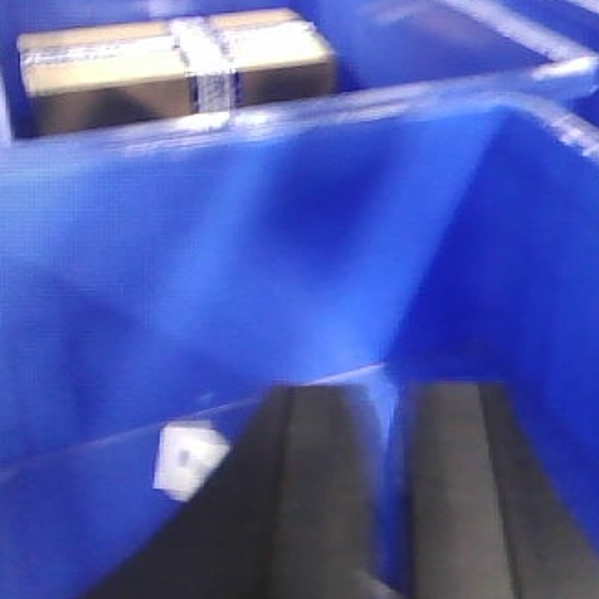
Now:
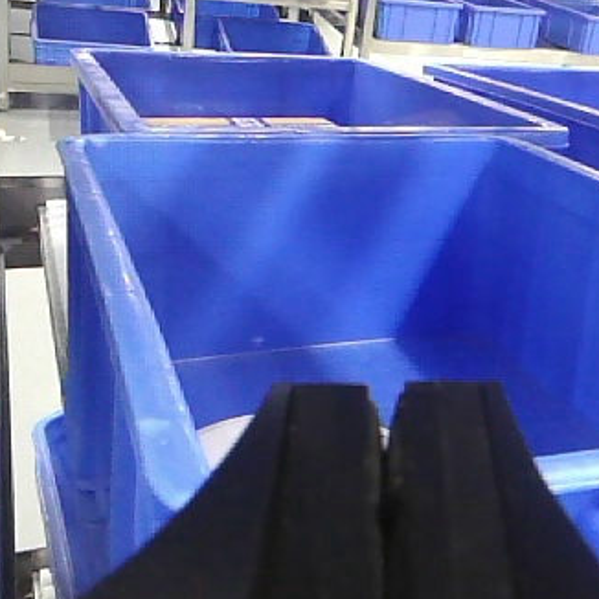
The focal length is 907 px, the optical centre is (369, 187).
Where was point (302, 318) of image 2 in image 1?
[259, 365]
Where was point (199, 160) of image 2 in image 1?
[90, 195]
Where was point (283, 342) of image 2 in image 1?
[238, 393]
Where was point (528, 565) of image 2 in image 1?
on the gripper
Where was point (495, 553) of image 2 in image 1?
on the gripper
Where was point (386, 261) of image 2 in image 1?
[366, 276]
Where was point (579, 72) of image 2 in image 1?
out of view
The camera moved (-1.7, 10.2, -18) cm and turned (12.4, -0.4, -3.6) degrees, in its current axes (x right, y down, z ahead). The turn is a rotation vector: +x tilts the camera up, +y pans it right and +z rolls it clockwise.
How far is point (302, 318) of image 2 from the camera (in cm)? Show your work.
Same point in image 1: (259, 365)
Lens distortion: small
With the camera's turn undone = (259, 365) rotated by (-12.4, 0.4, 3.6) degrees = (240, 573)
Shift in y = 573 − 318 = 255 px
Pixels from centre = 573 − 187 = 386 px
Depth = (focal length × move down − pixels from centre × move ahead) / shift = (907 × 10.2 − 386 × (-18)) / 255 = (9251.4 − (-6948)) / 255 = 16199.4 / 255 = 63.5 cm
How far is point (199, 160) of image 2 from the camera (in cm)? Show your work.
Same point in image 1: (90, 195)
Lens distortion: small
With the camera's turn undone = (90, 195) rotated by (-12.4, 0.4, 3.6) degrees = (84, 376)
Shift in y = 376 − 160 = 216 px
Pixels from centre = 376 − 187 = 189 px
Depth = (focal length × move down − pixels from centre × move ahead) / shift = (907 × 10.2 − 189 × (-18)) / 216 = (9251.4 − (-3402)) / 216 = 12653.4 / 216 = 58.6 cm
